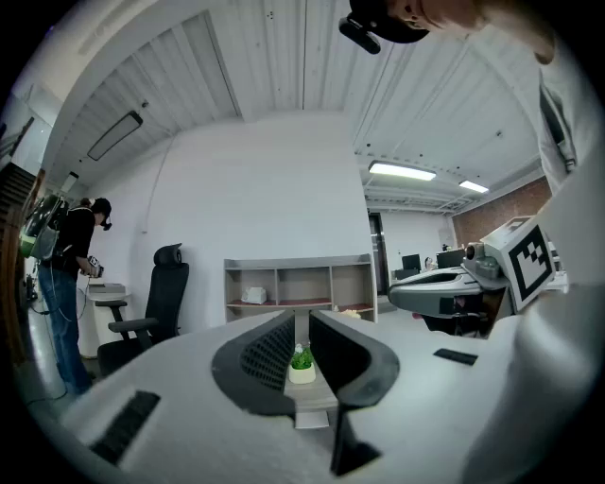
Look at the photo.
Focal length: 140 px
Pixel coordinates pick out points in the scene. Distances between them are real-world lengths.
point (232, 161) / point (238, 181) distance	25.1 cm.
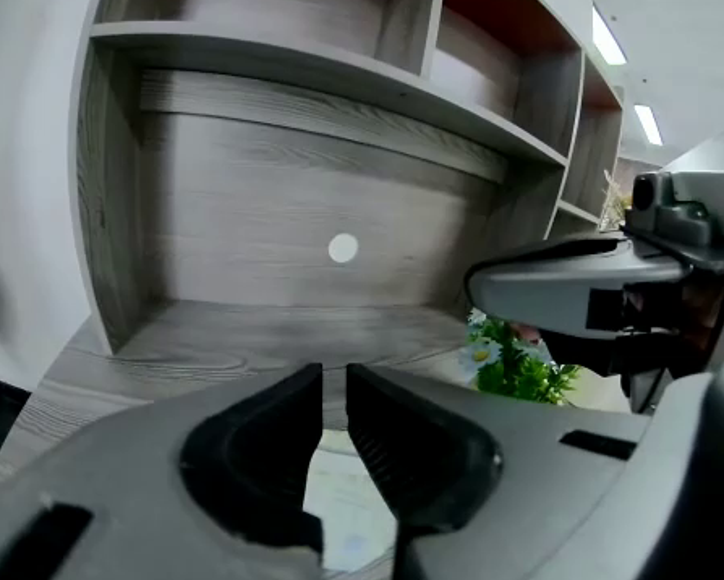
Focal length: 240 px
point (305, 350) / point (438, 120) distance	36.3 cm.
